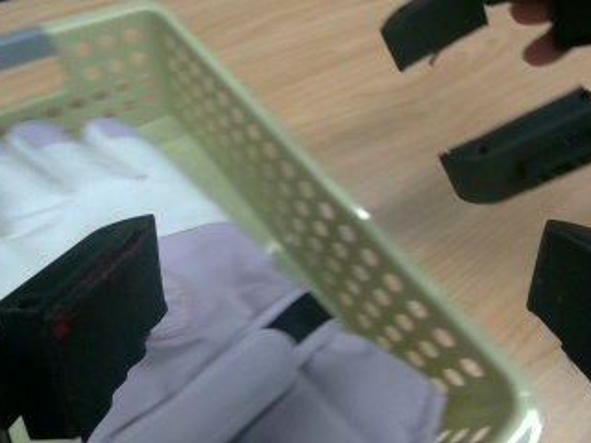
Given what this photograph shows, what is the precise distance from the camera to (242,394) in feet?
0.46

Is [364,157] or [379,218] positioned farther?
[364,157]

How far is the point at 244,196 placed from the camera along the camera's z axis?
260 millimetres

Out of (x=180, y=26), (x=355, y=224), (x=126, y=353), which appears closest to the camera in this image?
(x=126, y=353)

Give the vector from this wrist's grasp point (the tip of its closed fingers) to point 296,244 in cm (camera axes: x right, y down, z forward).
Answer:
(-1.3, 0.6, 11.8)

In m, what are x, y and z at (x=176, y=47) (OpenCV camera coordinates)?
(-0.069, -0.102, 0.236)

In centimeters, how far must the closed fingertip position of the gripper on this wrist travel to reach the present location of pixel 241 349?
6.3

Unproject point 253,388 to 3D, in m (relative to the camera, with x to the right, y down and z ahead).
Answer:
(-0.015, 0.059, 0.142)

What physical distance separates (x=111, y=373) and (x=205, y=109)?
20.2cm

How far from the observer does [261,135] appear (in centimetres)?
20.5

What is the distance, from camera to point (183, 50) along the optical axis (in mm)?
231

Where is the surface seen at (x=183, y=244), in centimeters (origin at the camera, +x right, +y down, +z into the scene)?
(-4.8, 1.0, 17.4)

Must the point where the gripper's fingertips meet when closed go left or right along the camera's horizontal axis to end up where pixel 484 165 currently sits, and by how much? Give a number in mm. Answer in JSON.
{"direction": "right", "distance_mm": 39}

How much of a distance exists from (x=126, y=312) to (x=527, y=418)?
13.9cm

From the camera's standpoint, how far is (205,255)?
6.86 inches

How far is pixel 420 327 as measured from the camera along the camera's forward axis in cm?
17.1

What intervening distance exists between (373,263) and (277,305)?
4.6 cm

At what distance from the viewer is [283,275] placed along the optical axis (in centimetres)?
18.1

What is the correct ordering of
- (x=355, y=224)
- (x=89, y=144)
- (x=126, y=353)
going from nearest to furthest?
(x=126, y=353) < (x=355, y=224) < (x=89, y=144)

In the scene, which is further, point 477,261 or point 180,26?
point 477,261

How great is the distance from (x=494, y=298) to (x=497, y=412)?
0.11 metres

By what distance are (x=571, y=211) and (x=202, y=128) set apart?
0.27 metres

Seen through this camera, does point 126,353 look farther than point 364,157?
No

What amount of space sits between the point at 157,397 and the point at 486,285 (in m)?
0.20

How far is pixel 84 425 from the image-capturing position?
64 mm

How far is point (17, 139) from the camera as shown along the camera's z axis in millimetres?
197

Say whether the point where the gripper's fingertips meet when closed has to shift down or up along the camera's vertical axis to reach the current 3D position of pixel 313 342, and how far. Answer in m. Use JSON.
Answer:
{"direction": "down", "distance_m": 0.039}
